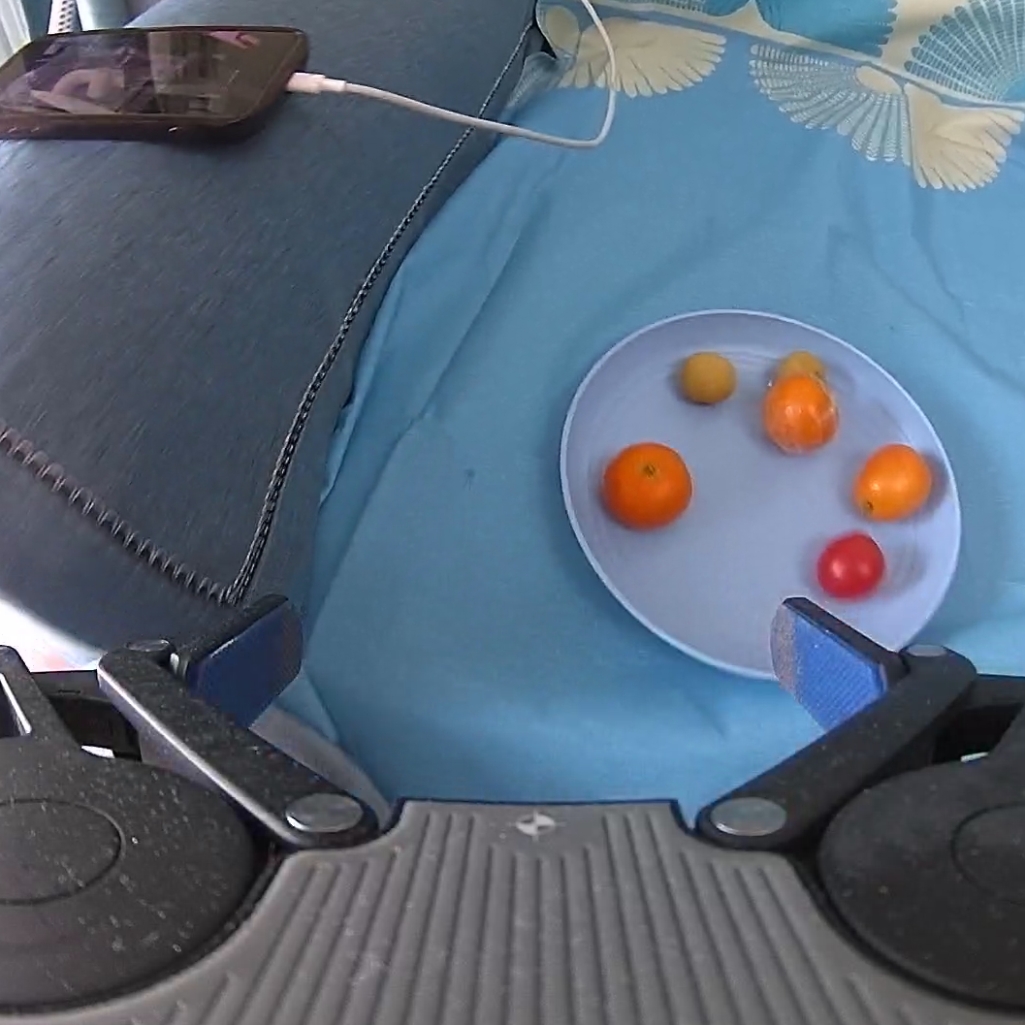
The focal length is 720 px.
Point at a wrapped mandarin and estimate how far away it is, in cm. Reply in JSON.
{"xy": [800, 412], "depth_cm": 32.0}
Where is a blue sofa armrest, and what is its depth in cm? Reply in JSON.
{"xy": [125, 323], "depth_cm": 20.7}
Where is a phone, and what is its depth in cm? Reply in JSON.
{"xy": [141, 83], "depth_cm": 23.5}
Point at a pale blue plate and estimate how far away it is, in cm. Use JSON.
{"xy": [640, 614], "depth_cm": 26.9}
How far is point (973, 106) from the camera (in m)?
0.513
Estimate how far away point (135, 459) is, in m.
0.204
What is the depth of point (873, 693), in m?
0.092
